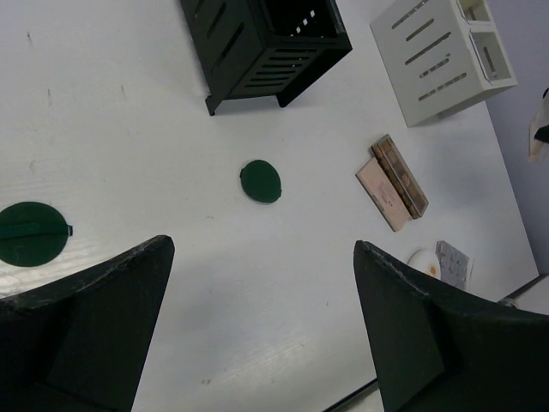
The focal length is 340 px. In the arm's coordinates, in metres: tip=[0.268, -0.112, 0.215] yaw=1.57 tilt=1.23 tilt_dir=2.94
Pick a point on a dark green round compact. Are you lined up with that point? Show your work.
Dark green round compact: pixel (35, 232)
Where the gripper would land if it went straight down: (160, 279)
Gap right in the picture ≈ -0.105 m
Gap up in the picture ≈ 0.031 m
Picture right, in the arm's axes = (cos(yaw), sin(yaw)) = (cos(1.57), sin(1.57)) = (0.001, 1.000)
Picture up, in the arm's axes = (-sin(yaw), cos(yaw)) = (-1.000, 0.001)
Move = gap right × picture right + gap up × picture up = -0.105 × (0.001, 1.000) + 0.031 × (-1.000, 0.001) = (-0.031, -0.105) m
New position = tip + move = (0.268, -0.112) + (-0.031, -0.105) = (0.237, -0.217) m
Length of the move = √((-0.031)² + (-0.105)²) = 0.109 m
Lined up (within 0.02 m)? 0.109 ≥ 0.02, so no
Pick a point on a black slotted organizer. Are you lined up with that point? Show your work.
Black slotted organizer: pixel (260, 47)
Where the gripper would land if it went straight down: (160, 279)
Gap right in the picture ≈ 0.034 m
Gap up in the picture ≈ 0.180 m
Picture right, in the arm's axes = (cos(yaw), sin(yaw)) = (cos(1.57), sin(1.57)) = (0.001, 1.000)
Picture up, in the arm's axes = (-sin(yaw), cos(yaw)) = (-1.000, 0.001)
Move = gap right × picture right + gap up × picture up = 0.034 × (0.001, 1.000) + 0.180 × (-1.000, 0.001) = (-0.180, 0.034) m
New position = tip + move = (0.268, -0.112) + (-0.180, 0.034) = (0.088, -0.078) m
Length of the move = √((-0.180)² + 0.034²) = 0.183 m
Lined up (within 0.02 m)? 0.183 ≥ 0.02, so no
